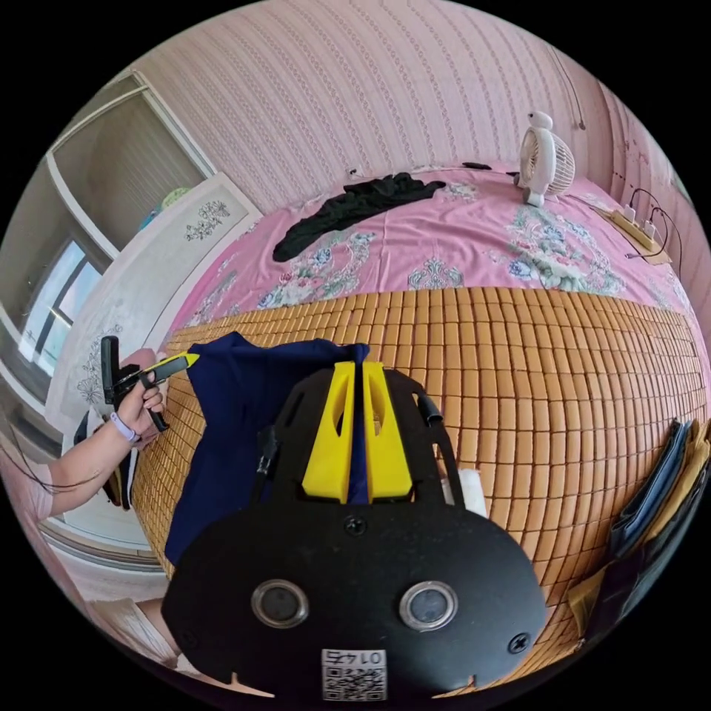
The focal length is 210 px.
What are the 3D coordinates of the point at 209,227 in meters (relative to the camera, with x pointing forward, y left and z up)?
(1.013, 0.988, 0.906)

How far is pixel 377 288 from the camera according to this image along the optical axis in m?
0.416

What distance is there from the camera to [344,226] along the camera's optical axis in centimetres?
64.5

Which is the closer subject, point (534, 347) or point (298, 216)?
point (534, 347)

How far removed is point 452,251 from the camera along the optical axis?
1.299 feet

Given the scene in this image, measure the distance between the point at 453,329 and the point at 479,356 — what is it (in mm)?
61

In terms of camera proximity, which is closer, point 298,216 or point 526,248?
point 526,248

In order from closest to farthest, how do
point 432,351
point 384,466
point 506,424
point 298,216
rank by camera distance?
point 384,466 → point 506,424 → point 432,351 → point 298,216

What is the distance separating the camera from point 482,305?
1.004ft

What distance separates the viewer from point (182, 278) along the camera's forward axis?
3.040ft

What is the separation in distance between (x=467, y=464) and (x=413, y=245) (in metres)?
0.469

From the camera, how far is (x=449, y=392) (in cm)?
26.4

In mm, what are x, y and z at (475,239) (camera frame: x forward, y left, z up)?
(389, -279, 285)

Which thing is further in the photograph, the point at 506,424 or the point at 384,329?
the point at 384,329

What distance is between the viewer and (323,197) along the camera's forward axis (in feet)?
3.241

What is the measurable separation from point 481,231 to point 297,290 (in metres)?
0.502

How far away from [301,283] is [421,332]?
38.4cm

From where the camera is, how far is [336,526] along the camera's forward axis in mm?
44

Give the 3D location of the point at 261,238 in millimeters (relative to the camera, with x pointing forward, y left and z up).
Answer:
(968, 525, 687)

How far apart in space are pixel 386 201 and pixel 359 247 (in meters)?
0.269

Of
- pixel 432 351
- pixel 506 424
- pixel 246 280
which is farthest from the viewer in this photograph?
pixel 246 280

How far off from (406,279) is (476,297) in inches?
5.78

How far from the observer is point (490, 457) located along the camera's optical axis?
20.5 cm
